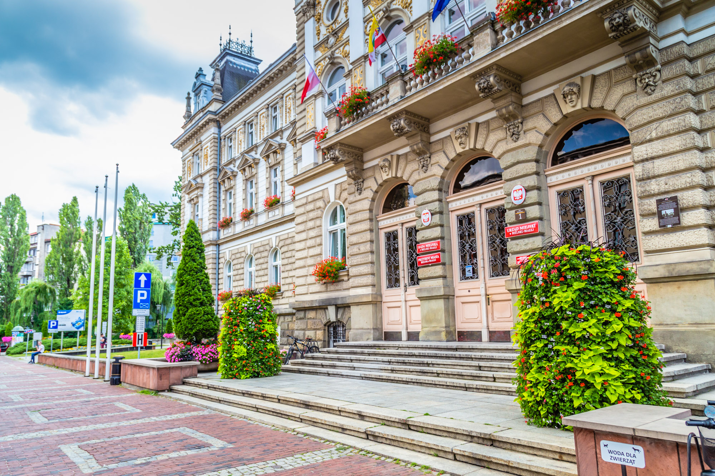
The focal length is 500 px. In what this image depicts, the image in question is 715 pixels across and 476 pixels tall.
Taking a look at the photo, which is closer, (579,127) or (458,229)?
(579,127)

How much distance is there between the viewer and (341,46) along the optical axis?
1853 centimetres

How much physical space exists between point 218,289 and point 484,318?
67.8 feet

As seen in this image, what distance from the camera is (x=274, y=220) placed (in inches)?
963

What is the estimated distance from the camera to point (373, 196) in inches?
635

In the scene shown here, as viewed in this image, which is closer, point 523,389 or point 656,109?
point 523,389

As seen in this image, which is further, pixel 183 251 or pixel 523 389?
pixel 183 251

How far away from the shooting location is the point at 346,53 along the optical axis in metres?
18.3

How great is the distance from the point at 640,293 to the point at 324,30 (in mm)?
15084

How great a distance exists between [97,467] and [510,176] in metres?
9.91

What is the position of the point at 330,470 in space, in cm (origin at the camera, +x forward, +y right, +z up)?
(580, -31, -271)

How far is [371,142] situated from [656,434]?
43.2 ft

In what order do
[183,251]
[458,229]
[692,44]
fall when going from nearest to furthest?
[692,44] < [458,229] < [183,251]

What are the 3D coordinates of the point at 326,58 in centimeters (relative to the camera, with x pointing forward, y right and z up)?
(1927, -118, 697)

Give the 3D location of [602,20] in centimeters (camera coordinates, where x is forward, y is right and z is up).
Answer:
(972, 479, 425)

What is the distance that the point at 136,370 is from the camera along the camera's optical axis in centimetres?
1452

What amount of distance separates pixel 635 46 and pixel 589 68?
1.25 metres

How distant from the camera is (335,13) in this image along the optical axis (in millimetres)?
19141

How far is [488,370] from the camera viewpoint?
9.75 m

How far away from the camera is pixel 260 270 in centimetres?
2570

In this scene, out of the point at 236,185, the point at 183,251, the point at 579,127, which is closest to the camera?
the point at 579,127

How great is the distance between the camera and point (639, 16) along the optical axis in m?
9.19

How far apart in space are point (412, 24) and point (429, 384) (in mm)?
10701
